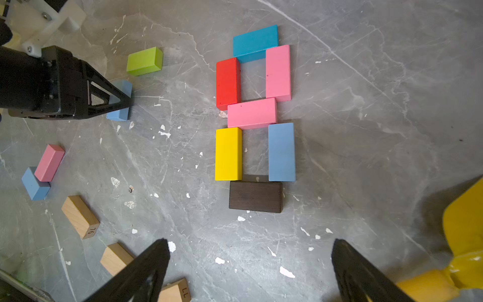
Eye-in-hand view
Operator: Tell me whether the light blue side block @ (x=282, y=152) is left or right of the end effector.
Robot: That's right.
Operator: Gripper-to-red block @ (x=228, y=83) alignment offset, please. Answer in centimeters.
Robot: Just 2.6 centimetres to the left and 6.4 centimetres up.
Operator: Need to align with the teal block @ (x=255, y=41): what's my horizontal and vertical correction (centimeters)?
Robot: Translate 0.9 centimetres to the right and 10.8 centimetres up.
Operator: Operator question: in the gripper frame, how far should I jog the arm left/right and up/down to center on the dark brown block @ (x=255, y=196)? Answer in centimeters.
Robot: In the tool frame, pointing the fingers straight at the dark brown block @ (x=255, y=196) calls for a shift of 0.9 centimetres to the right and 3.7 centimetres down.
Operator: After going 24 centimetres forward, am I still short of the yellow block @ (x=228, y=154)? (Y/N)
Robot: N.
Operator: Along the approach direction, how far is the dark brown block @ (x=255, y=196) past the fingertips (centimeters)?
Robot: Roughly 8.5 centimetres.
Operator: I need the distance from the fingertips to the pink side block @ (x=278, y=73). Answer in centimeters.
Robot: My estimate: 17.7 centimetres.
